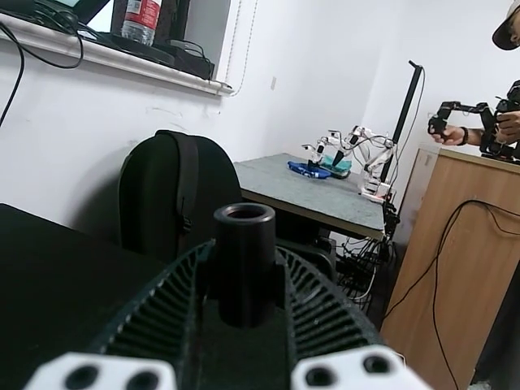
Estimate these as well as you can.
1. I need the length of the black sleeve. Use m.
0.041
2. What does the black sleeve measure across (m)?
0.020
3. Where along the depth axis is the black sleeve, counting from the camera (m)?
0.117
